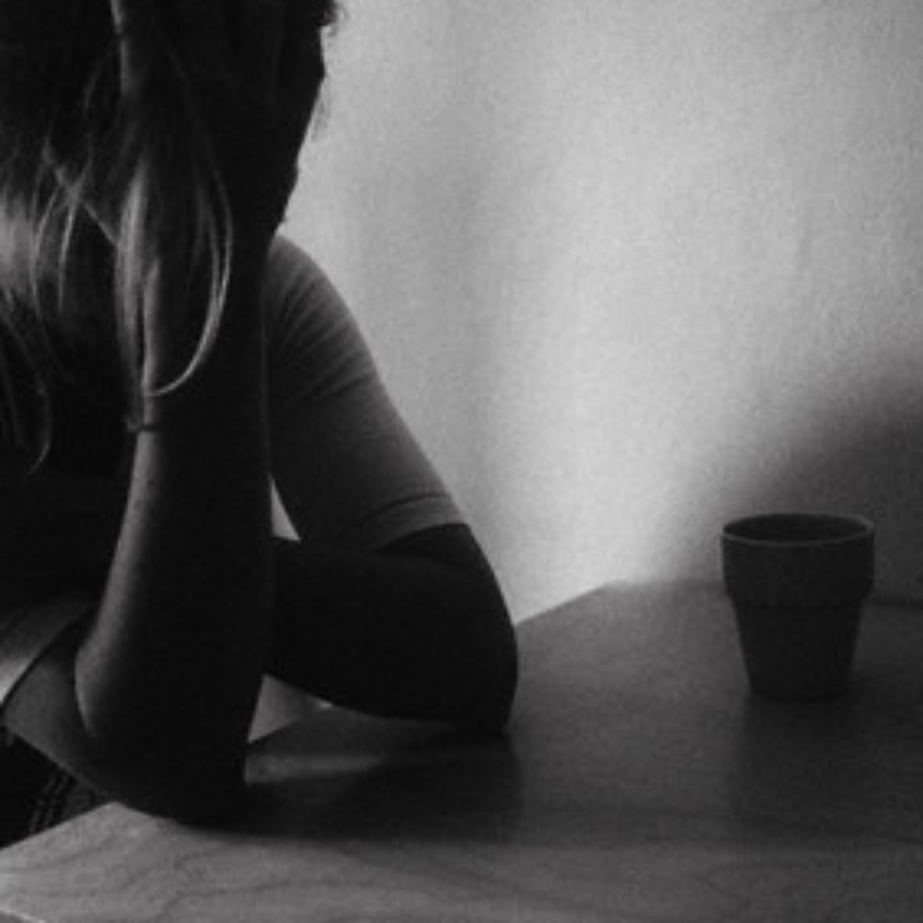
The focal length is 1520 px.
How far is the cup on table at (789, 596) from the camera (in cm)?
83.2
